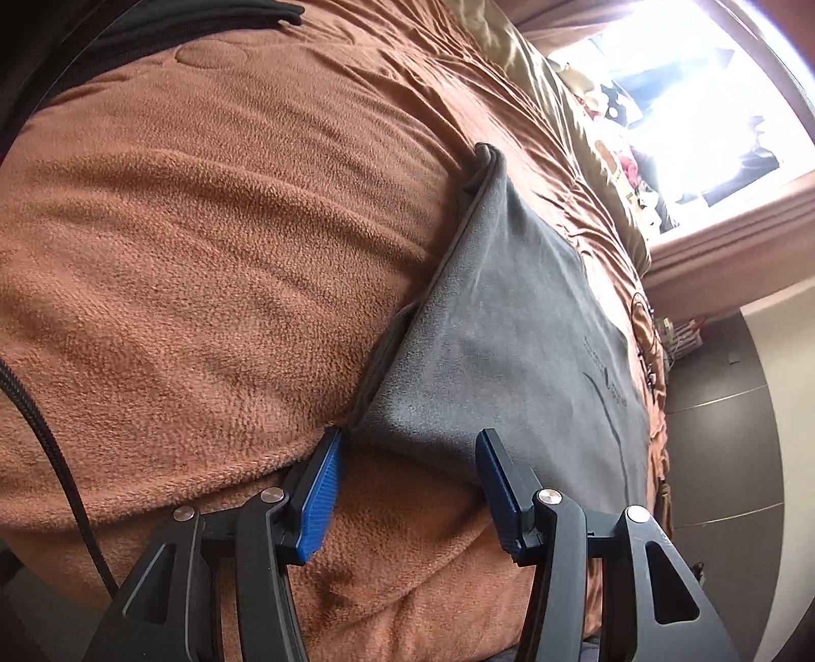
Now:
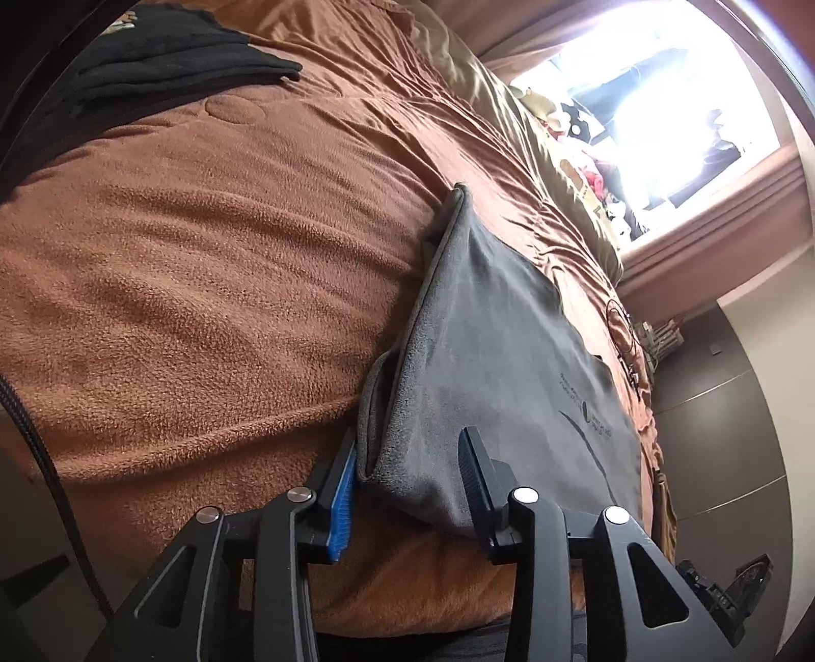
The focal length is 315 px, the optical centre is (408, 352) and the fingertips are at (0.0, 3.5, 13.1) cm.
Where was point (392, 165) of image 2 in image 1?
[402, 118]
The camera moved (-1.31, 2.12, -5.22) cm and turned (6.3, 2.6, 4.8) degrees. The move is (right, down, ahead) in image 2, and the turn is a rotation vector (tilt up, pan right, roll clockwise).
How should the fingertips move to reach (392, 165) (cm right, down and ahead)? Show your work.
Same point in image 1: (402, 118)
Lens distortion: too large to triangulate
Depth by eye ~ 27.6 cm
Right of the camera ~ -1.7 cm
Down from the camera ~ -18.8 cm
Offset = (right, down, depth) - fingertips = (-1.7, -18.8, 27.6) - (0.0, 3.5, 13.1) = (-1.7, -22.3, 14.5) cm
Is that point where the fingertips would close? no
